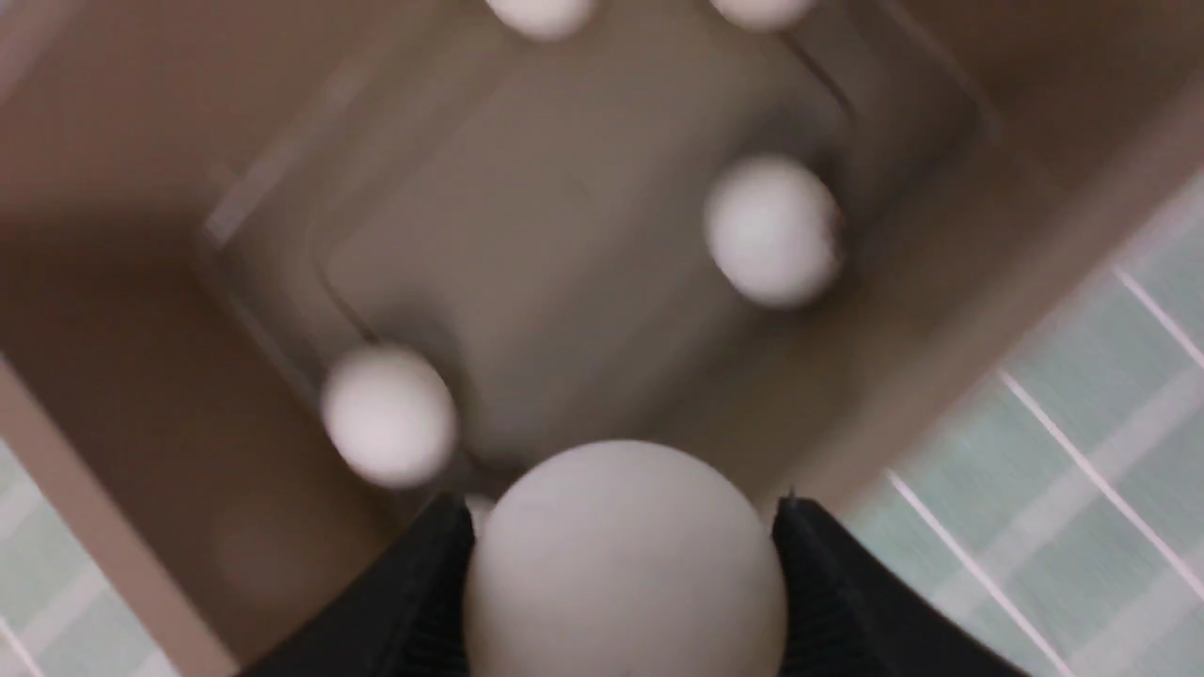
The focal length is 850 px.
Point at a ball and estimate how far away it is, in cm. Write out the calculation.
Pixel: (625, 584)
Endpoints: (471, 558), (778, 558)
Size in the image = 778 - 471 = 307 px
True size ≈ 3.5 cm
Depth = focal length × true size / size in the image = 850 × 3.5 / 307 = 9.7 cm
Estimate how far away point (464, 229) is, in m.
0.29
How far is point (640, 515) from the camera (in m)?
0.09
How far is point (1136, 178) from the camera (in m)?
0.18
